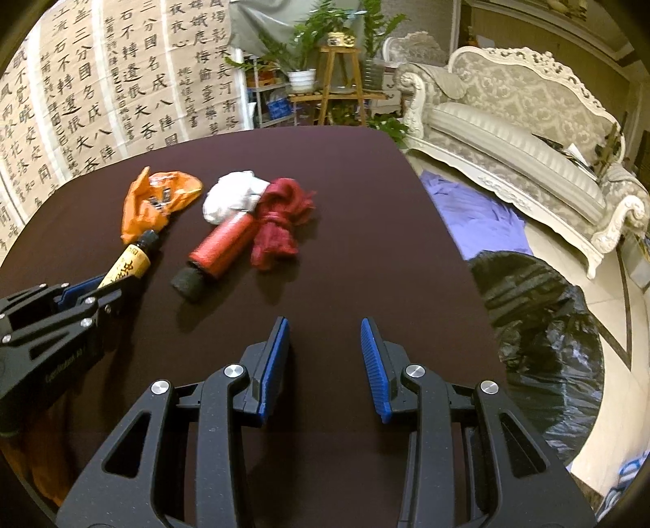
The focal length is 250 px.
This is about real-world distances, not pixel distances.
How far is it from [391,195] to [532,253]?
4.163ft

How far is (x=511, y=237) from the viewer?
1058 millimetres

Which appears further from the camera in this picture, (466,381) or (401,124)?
(401,124)

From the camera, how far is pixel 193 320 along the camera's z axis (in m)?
0.131

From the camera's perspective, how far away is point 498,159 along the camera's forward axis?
3.597 ft

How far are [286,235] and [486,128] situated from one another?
148.4cm

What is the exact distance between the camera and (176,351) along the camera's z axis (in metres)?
0.117

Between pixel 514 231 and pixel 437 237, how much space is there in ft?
4.339

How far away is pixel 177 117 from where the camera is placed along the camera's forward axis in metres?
0.818

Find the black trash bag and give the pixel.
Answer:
[540, 337]

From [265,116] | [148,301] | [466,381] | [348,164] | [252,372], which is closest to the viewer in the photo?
[252,372]

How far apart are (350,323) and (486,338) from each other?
84 millimetres

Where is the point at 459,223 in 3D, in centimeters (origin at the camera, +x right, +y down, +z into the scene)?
(67.0, -20.3, 112.8)

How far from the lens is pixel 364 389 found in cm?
10.8

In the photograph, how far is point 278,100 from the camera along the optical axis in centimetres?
131.1

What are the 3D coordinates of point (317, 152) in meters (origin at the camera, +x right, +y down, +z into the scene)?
(-0.011, -0.131, 0.275)

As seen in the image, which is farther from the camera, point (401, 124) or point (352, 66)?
point (401, 124)

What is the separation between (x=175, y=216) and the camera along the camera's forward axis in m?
0.199
